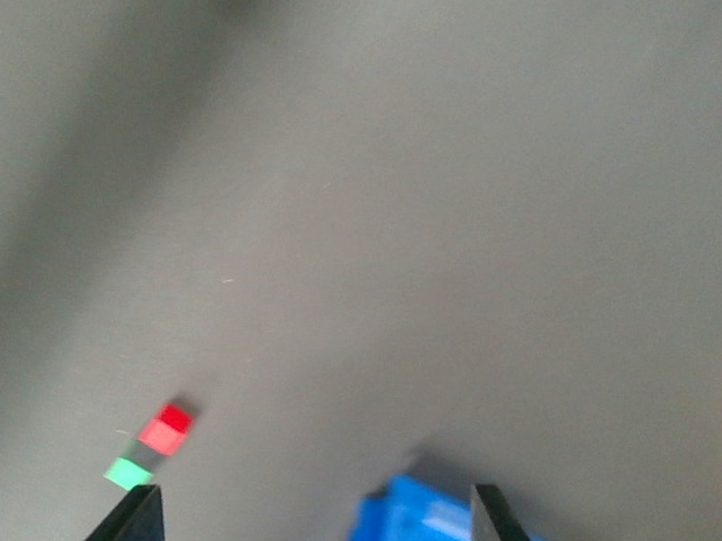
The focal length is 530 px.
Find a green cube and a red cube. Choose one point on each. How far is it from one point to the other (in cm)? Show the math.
Green cube: pixel (123, 473), depth ~ 62.0 cm
Red cube: pixel (166, 432), depth ~ 60.2 cm
Difference in the image plane ~ 7.7 cm
Depth difference = 62.0 - 60.2 = 1.8 cm
Total distance = sqrt(difference in the image plane**2 + depth difference**2) = sqrt(7.7**2 + 1.8**2) = 7.9 cm
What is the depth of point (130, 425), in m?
0.60
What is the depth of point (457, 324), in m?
0.56
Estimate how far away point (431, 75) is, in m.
0.48
